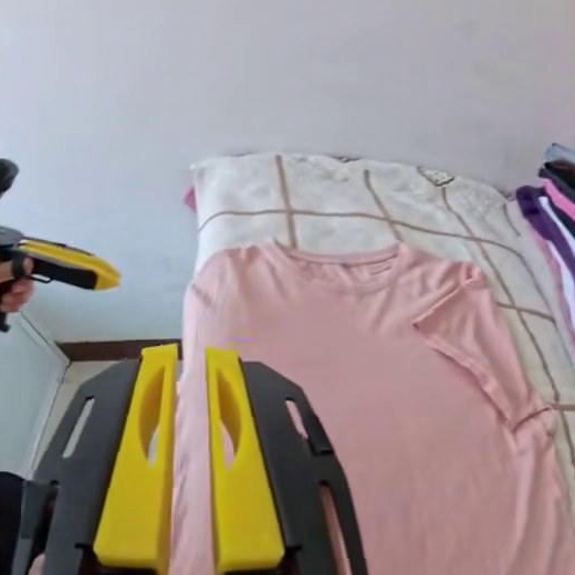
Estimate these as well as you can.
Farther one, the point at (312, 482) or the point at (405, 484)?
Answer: The point at (405, 484).
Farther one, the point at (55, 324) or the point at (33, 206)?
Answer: The point at (55, 324).
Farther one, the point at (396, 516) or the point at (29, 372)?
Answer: The point at (29, 372).
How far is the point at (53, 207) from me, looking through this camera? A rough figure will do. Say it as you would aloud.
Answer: Sixty-nine centimetres.
